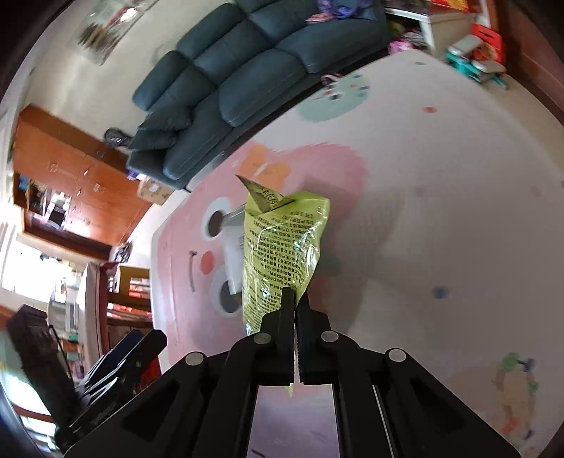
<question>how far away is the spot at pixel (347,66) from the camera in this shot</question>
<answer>1049mm.</answer>
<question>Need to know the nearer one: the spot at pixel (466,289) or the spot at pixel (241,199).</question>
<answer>The spot at pixel (466,289).</answer>
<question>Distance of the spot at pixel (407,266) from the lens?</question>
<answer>147mm.</answer>
